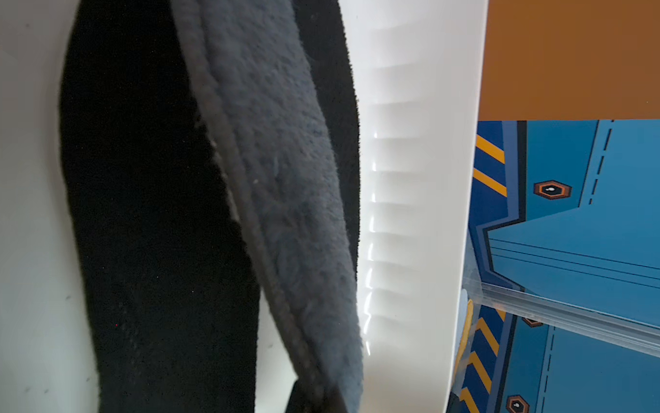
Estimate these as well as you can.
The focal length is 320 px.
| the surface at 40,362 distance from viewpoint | 9.4 cm |
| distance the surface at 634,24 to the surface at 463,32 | 18.5 cm |
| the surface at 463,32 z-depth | 19.7 cm |
